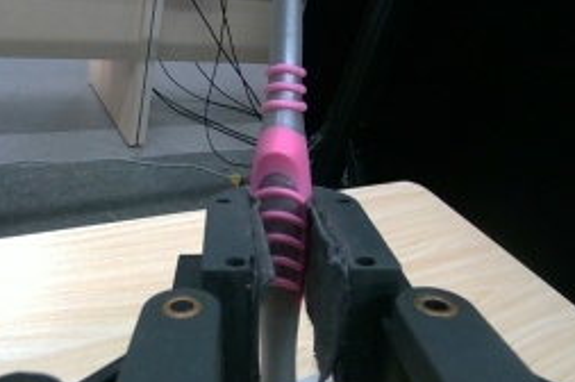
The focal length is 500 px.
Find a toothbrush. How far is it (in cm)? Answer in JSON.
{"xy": [282, 171], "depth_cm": 10.5}
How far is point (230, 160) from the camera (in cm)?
187.1
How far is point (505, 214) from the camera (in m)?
1.045
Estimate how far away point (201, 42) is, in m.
1.659
